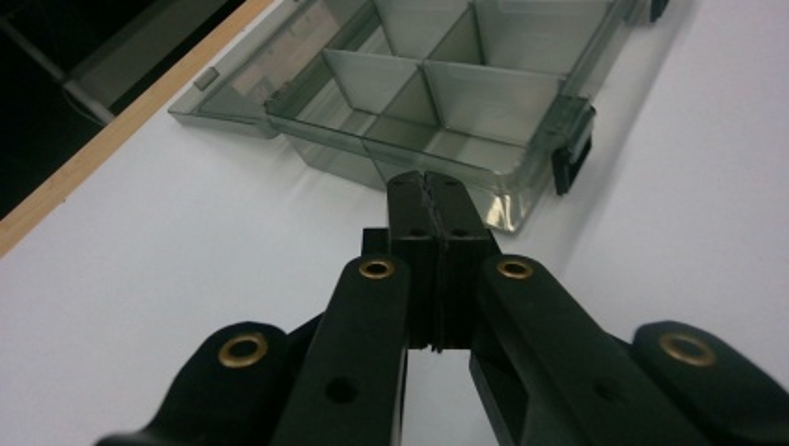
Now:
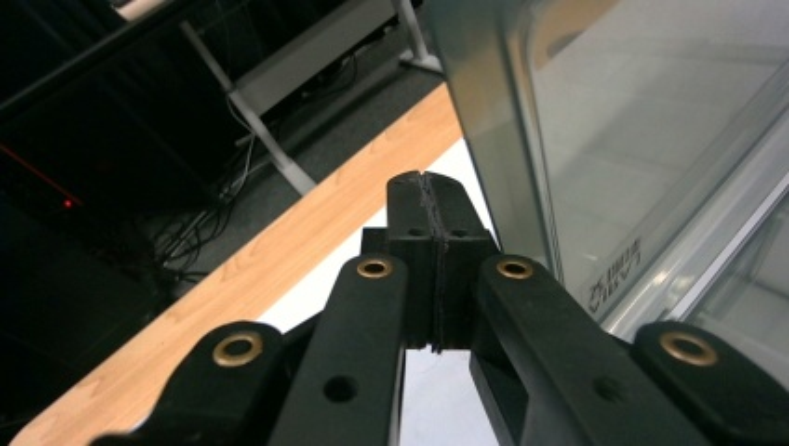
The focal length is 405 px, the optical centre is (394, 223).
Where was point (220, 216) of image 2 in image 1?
hidden
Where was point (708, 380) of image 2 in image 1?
on the gripper
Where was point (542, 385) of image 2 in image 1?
on the gripper
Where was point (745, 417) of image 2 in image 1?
on the gripper
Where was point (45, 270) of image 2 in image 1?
out of view
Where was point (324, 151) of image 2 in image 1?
hidden
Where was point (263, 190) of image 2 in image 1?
hidden
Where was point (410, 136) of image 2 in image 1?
[212, 48]
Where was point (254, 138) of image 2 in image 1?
hidden
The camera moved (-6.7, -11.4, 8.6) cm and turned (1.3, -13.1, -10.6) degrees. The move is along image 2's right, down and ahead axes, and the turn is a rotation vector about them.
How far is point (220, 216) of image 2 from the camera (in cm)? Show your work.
Same point in image 1: hidden, so can't triangulate
Depth: about 161.6 cm
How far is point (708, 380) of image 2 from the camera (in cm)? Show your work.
Same point in image 1: it moves with the camera, so can't triangulate
Depth: about 5.4 cm
